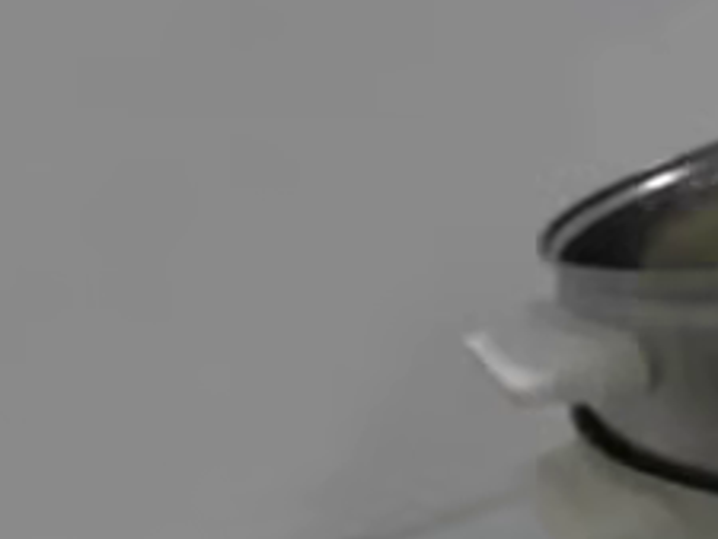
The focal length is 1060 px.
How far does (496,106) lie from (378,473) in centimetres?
25.1

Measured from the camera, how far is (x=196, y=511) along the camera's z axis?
69.1 centimetres

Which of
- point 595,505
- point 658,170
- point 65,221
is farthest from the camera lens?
point 65,221

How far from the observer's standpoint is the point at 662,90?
71.1 cm

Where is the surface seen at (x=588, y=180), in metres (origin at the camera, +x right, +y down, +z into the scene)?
(0.146, -0.056, 0.711)

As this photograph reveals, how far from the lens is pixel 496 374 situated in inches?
14.77

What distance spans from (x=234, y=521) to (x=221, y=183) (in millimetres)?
226

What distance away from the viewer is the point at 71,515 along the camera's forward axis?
26.57 inches

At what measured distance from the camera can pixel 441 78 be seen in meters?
0.69

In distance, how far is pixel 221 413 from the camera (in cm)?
68.6

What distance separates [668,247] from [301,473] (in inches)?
12.22

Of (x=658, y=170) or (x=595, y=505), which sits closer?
(x=595, y=505)

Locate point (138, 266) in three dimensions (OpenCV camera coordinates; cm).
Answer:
(-14.2, -0.2, 66.4)

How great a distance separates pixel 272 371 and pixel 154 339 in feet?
0.26

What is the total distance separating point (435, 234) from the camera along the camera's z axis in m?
0.70

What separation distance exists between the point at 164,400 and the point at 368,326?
14.2cm

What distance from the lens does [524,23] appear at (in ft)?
2.27

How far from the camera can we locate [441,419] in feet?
2.34

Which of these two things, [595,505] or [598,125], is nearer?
[595,505]

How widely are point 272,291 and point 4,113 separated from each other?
0.20 metres

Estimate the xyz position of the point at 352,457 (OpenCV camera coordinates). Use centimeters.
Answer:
(-0.6, 12.7, 70.7)

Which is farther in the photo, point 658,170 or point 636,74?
point 636,74

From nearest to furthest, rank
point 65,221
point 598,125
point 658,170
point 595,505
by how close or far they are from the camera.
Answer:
point 595,505 < point 658,170 < point 65,221 < point 598,125
